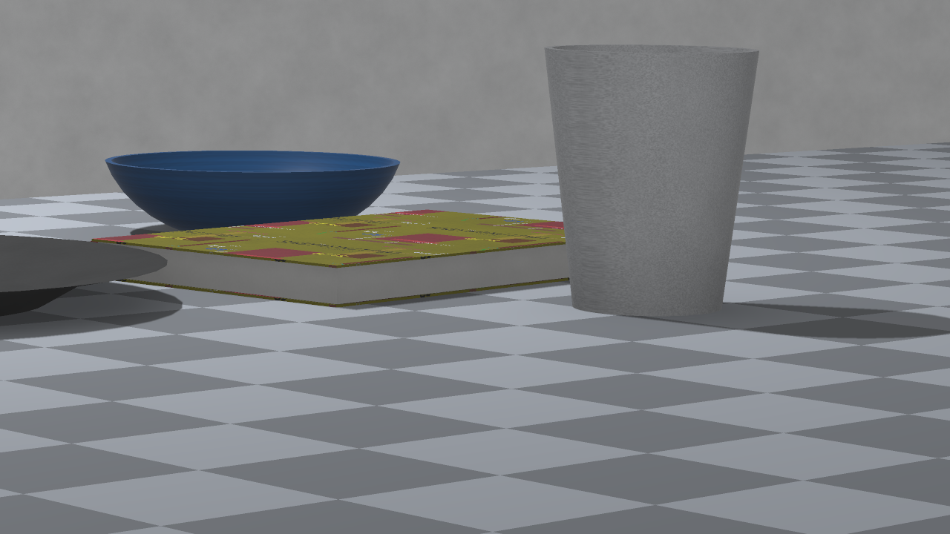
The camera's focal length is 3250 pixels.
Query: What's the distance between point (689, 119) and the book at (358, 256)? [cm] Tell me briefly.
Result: Around 15 centimeters.
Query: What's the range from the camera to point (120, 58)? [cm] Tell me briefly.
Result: Depth: 408 centimeters.
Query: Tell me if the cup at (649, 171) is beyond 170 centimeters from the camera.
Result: no
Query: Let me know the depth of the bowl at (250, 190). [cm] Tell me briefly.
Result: Its depth is about 146 centimeters.
